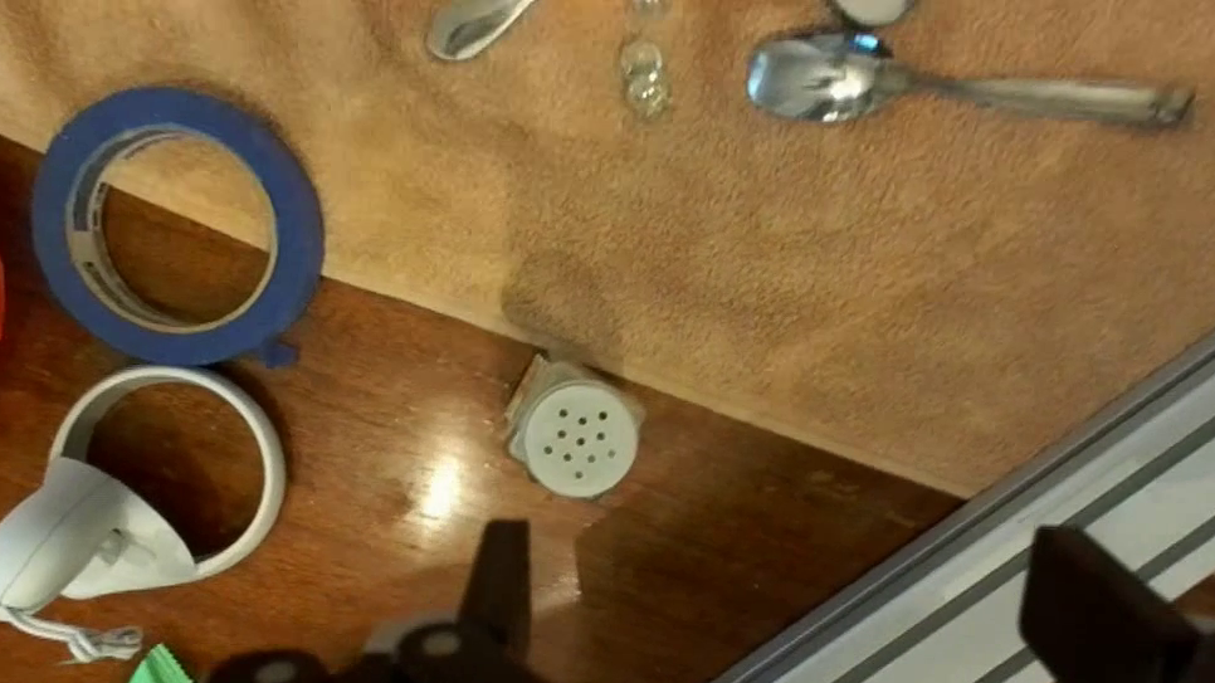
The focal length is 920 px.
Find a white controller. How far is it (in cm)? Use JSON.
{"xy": [83, 542], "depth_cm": 31.9}
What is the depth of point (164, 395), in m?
0.41
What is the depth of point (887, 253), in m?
0.42
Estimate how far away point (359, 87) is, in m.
0.38
